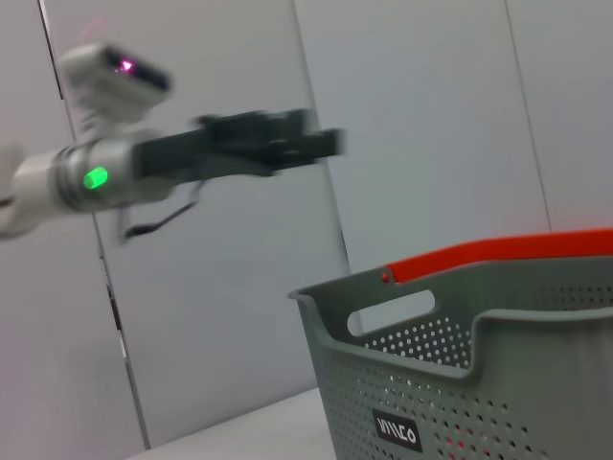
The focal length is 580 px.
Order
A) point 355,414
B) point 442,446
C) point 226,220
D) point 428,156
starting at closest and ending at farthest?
point 442,446 → point 355,414 → point 428,156 → point 226,220

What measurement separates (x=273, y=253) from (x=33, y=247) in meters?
0.33

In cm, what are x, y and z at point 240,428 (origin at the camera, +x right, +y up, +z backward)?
(-9.6, -26.6, -78.7)

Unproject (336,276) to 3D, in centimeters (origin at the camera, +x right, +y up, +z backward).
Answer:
(3.9, -7.3, -93.8)

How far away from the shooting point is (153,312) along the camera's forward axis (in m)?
0.82

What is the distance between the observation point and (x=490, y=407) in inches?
12.49

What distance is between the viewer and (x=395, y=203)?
800mm

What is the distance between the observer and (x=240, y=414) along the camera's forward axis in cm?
85.1

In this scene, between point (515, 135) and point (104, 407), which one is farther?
point (104, 407)

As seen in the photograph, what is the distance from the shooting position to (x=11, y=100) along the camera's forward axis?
0.76 m

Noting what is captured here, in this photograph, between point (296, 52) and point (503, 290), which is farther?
point (296, 52)

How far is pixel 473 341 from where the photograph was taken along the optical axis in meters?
0.30

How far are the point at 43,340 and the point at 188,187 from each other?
10.95 inches

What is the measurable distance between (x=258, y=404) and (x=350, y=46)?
1.760ft

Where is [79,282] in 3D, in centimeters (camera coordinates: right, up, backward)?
(-31.0, -6.8, -77.9)

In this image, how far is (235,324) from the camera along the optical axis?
0.86 metres

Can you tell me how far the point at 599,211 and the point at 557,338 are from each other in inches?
12.45

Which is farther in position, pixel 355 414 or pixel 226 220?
pixel 226 220

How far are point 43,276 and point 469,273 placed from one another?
1.760 feet

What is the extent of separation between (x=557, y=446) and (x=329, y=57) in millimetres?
691

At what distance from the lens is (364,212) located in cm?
86.8

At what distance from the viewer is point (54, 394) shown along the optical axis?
75.9 centimetres

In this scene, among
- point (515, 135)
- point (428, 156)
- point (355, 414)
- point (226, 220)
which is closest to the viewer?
point (355, 414)
